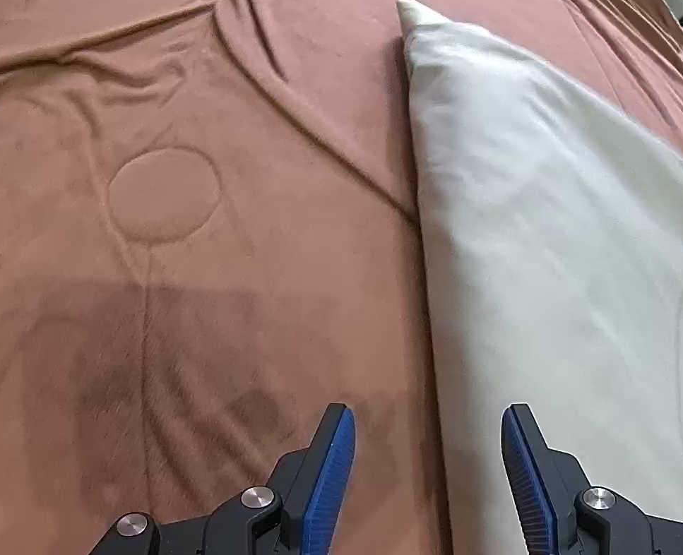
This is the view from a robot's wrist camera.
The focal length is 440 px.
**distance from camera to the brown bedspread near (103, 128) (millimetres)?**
189 mm

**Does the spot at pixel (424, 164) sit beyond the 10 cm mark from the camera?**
yes

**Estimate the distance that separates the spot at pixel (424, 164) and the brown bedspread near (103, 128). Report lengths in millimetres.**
164 mm

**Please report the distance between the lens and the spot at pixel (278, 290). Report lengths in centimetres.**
18.8 cm

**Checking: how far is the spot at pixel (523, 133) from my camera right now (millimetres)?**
198 mm

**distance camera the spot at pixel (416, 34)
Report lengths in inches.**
9.2 in

